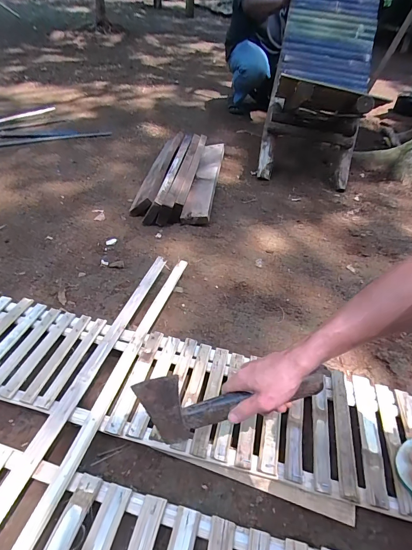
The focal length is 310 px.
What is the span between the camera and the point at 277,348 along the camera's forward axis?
2.376 ft

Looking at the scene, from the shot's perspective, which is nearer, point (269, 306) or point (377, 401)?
point (377, 401)

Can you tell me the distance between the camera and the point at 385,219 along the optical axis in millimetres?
1212

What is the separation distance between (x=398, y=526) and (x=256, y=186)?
1190mm

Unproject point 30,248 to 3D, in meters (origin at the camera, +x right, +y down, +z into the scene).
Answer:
(-0.550, -0.084, 0.987)

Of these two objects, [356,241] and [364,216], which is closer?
[356,241]

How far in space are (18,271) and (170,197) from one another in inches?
20.93

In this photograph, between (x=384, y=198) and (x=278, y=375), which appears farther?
(x=384, y=198)

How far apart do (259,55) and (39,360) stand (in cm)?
197.4

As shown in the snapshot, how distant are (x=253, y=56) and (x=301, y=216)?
46.19 inches

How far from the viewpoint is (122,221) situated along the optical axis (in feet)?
3.692

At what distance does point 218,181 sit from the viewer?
1367 millimetres

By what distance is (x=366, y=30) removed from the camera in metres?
1.305

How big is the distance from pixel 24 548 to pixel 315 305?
732mm

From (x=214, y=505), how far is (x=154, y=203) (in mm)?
841

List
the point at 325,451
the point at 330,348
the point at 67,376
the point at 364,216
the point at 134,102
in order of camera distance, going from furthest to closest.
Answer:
the point at 134,102 > the point at 364,216 > the point at 67,376 > the point at 325,451 > the point at 330,348

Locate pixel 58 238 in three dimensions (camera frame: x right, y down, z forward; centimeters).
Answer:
(-48.0, -11.8, 102.7)

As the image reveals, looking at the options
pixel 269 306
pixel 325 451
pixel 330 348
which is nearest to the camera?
pixel 330 348

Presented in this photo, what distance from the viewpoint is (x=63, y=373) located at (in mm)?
609

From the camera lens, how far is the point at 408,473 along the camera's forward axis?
489 mm

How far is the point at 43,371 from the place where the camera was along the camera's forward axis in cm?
60.4

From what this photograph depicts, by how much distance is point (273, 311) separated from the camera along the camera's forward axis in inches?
31.94

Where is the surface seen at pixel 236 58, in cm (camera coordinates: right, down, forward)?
(16.6, -119.3, 173.1)
